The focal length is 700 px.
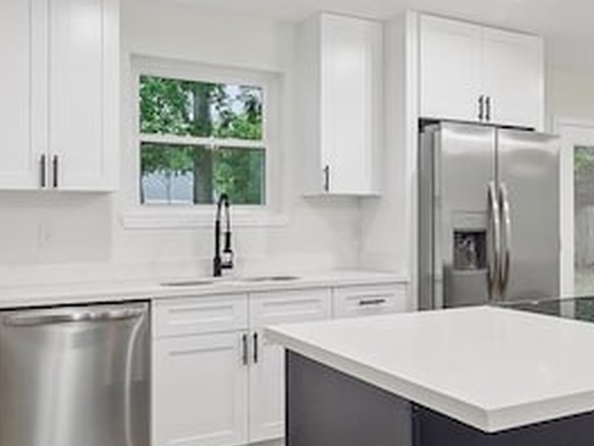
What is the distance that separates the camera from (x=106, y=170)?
3677 mm

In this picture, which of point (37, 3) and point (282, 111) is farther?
point (282, 111)

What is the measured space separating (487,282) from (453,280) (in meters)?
0.20

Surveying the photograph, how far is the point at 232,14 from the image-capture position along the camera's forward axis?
14.0 ft

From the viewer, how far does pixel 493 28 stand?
4150 millimetres

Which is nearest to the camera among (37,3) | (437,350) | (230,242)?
(437,350)

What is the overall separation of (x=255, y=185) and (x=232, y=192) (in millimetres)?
142

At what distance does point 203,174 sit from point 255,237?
0.47 m

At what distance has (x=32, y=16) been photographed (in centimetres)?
354

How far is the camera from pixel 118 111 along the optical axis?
3.71 m

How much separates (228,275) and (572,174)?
298cm

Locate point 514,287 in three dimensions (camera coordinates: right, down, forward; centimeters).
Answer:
(125, 37, 389)

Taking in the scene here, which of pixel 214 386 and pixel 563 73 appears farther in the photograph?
pixel 563 73

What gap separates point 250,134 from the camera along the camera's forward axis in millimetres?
4399

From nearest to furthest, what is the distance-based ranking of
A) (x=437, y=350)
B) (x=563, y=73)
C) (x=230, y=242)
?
1. (x=437, y=350)
2. (x=230, y=242)
3. (x=563, y=73)

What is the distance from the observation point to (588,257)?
545 cm

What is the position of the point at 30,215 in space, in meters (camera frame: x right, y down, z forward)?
(-1.27, -0.04, 3.84)

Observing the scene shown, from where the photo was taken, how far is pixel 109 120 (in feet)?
12.1

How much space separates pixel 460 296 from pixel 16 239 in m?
2.26

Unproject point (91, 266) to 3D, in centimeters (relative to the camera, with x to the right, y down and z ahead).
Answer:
(-102, 23, 395)

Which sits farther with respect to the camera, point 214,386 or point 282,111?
point 282,111

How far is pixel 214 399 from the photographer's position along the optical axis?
142 inches

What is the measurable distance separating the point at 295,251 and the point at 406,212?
2.59 ft
